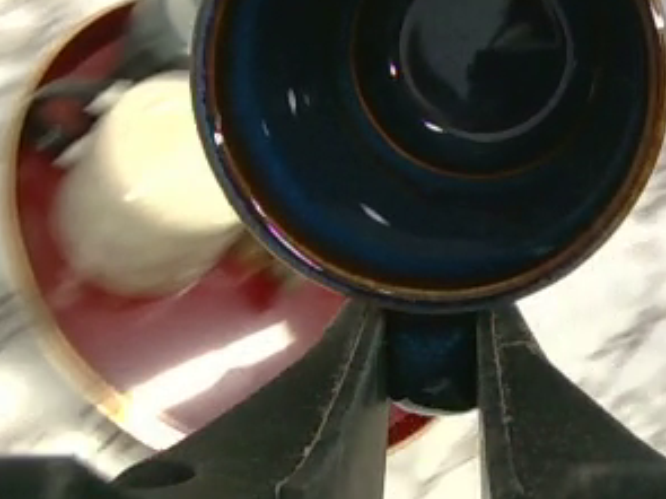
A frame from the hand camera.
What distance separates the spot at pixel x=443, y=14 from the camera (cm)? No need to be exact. about 14 centimeters
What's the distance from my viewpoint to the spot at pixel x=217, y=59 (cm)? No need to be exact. about 12 centimeters
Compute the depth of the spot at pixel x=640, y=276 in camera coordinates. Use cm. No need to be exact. about 67 centimeters
